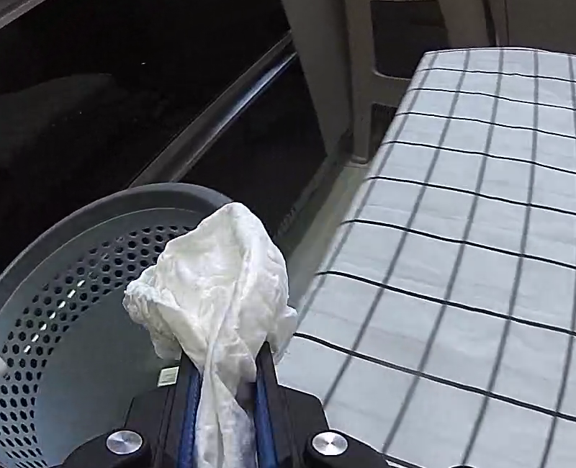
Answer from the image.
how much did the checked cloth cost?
Can't tell from a photo.

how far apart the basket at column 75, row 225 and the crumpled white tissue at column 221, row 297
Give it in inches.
12.0 in.

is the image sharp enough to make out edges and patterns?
Yes, it's reasonably sharp, and the main edges and patterns are easy to make out.

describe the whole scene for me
A gripper holds a crumpled white tissue-like item over or near a grey perforated bin or basket. To the right is a surface covered in a white cloth with a dark grid pattern. Dark glossy panels and a greyish frame are in the background.

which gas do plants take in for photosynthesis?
Carbon dioxide.

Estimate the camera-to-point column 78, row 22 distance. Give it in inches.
15.7 in.

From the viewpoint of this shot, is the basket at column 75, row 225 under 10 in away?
Nope.

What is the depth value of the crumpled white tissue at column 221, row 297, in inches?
4.7 in.

